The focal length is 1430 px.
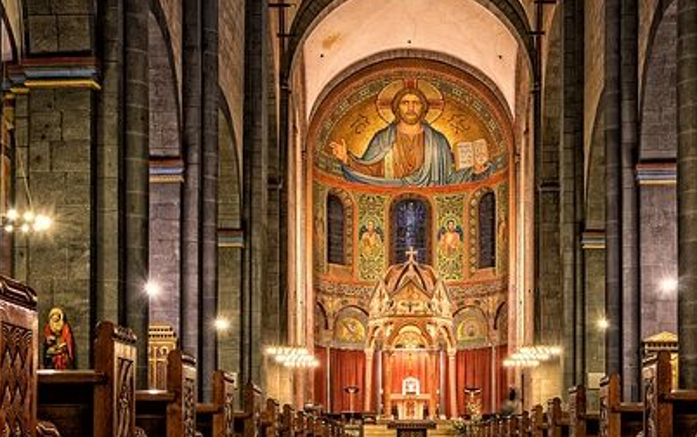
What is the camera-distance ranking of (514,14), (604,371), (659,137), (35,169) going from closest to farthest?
(35,169) < (659,137) < (604,371) < (514,14)

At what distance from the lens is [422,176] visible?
1729 inches

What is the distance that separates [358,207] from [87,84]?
3032cm

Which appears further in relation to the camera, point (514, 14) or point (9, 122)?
point (514, 14)

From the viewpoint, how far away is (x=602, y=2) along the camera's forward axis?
67.1 ft

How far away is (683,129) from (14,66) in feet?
22.7

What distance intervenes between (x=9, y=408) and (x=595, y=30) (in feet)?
61.8

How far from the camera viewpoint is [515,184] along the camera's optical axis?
39072 millimetres

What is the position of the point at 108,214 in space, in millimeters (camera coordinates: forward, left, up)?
(13909, 2315, 43)

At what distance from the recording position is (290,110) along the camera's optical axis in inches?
1316

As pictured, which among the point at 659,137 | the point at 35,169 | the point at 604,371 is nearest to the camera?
the point at 35,169

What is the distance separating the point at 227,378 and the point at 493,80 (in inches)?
1246

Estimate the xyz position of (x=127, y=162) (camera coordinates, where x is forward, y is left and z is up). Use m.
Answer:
(14.21, 2.18, 0.56)

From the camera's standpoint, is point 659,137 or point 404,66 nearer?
point 659,137

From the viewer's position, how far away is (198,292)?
18.8m

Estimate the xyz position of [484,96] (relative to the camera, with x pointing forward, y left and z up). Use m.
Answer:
(41.49, -3.97, 3.57)

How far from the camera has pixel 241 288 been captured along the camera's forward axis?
24.2 metres

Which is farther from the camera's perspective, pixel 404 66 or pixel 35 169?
pixel 404 66

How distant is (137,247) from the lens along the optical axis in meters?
14.1

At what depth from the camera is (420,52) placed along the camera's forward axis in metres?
41.1

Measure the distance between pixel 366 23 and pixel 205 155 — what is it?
65.0ft

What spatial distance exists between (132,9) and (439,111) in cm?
2880

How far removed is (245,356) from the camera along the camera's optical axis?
23.7m
